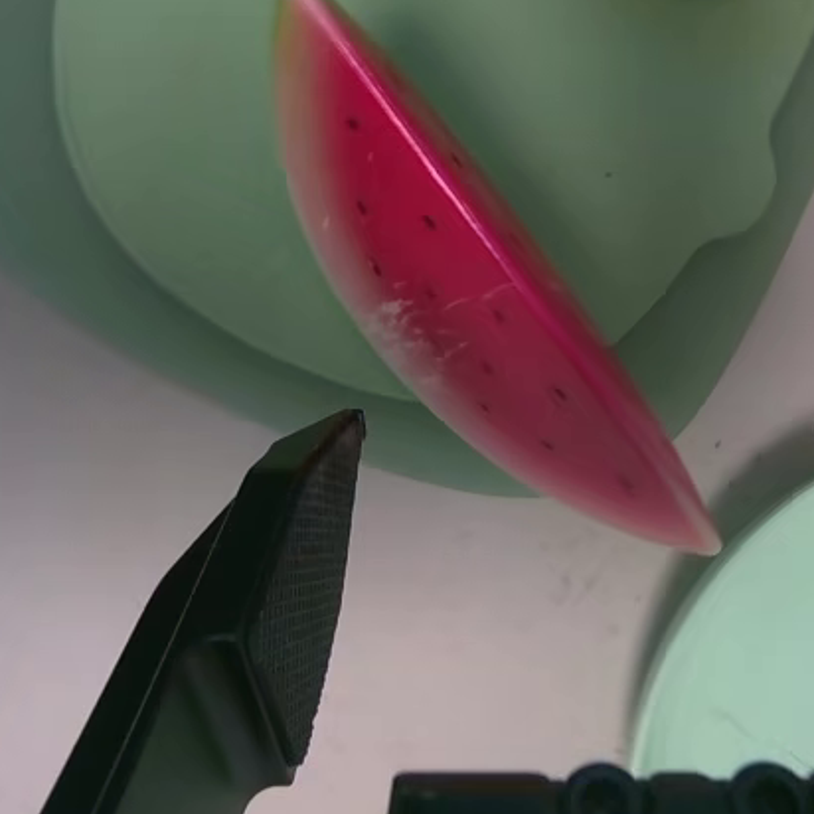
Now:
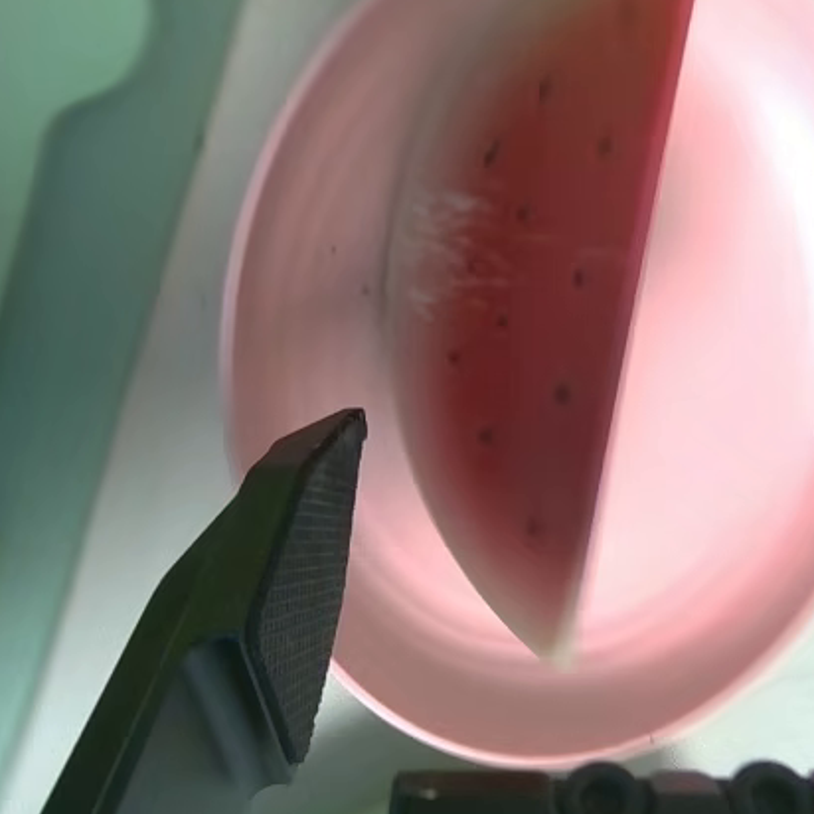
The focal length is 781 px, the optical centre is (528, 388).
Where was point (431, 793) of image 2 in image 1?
on the gripper
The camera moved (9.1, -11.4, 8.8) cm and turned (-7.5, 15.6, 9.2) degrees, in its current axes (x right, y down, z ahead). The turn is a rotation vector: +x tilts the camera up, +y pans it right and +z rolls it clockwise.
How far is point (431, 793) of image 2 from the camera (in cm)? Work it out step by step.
In image 1: it moves with the camera, so can't triangulate
Depth by eye ~ 6.4 cm
